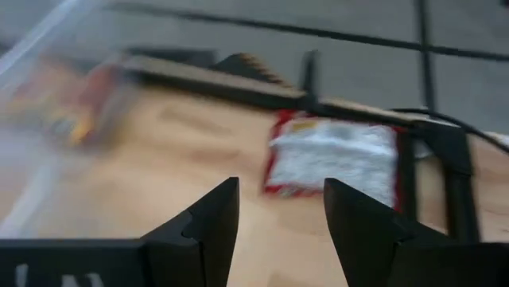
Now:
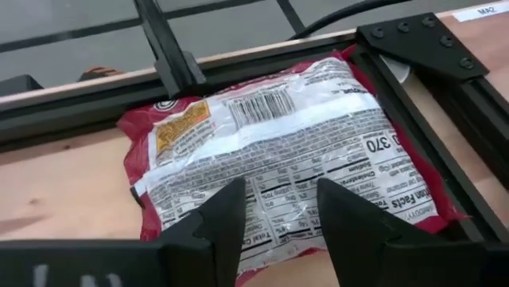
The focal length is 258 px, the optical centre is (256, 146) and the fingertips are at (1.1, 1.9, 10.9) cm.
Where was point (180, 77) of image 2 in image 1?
[310, 105]
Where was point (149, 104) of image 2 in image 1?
[293, 109]
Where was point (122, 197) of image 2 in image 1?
[263, 142]
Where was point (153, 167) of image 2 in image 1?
[283, 136]
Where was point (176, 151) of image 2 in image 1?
[297, 134]
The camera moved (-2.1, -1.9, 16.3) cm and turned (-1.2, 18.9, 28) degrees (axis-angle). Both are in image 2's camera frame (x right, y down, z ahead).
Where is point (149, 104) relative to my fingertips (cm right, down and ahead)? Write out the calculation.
Same point in image 1: (293, 109)
Lens distortion: small
Without the rotation = (293, 109) rotated by (1.2, -18.9, -28) degrees = (187, 110)
Disparity in x = 187 - 149 = 38 px
Pixels from centre = 187 - 256 = -69 px
Depth = (focal length * move right - pixels from centre * move ahead) / disparity = (258 * (-2.1) - (-69) * 16.3) / 38 = (-541.8 - (-1124.7)) / 38 = 582.9 / 38 = 15.3 cm
Right of the camera = (x - centre x) * depth / focal length = (149 - 256) * 15.3 / 258 = -6.3 cm
Down from the camera = (y - centre y) * depth / focal length = (104 - 146) * 15.3 / 258 = -2.5 cm
Offset = (right, down, depth) - fingertips = (-6.3, -2.5, 15.3) - (1.1, 1.9, 10.9) = (-7.4, -4.4, 4.4) cm
Would the fingertips close on that exact spot? no
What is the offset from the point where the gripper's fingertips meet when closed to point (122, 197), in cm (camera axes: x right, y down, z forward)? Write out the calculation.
Same point in image 1: (263, 142)
Lens distortion: small
Without the rotation = (263, 142) rotated by (1.2, -18.9, -28) degrees = (175, 155)
Disparity in x = 175 - 122 = 53 px
Pixels from centre = 175 - 256 = -81 px
Depth = (focal length * move right - pixels from centre * move ahead) / disparity = (258 * (-2.1) - (-81) * 16.3) / 53 = (-541.8 - (-1320.3)) / 53 = 778.5 / 53 = 14.7 cm
Right of the camera = (x - centre x) * depth / focal length = (122 - 256) * 14.7 / 258 = -7.6 cm
Down from the camera = (y - centre y) * depth / focal length = (197 - 146) * 14.7 / 258 = 2.9 cm
Offset = (right, down, depth) - fingertips = (-7.6, 2.9, 14.7) - (1.1, 1.9, 10.9) = (-8.7, 1.0, 3.8) cm
Would the fingertips close on that exact spot? no
